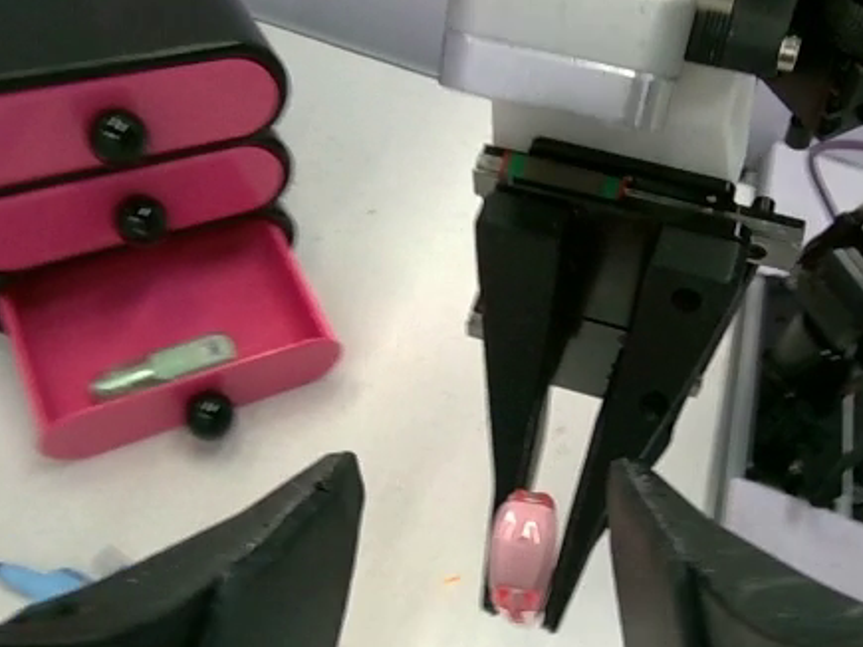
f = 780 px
Roughly how long would you say the pink clip is? [centimetres] Digits only.
3.0
Is the pink clip or is the pink plastic drawer @ (44, 225) the farther one from the camera?
pink plastic drawer
What width must the gripper clear to close on the pink clip? [centimetres] Digits only.
1.5
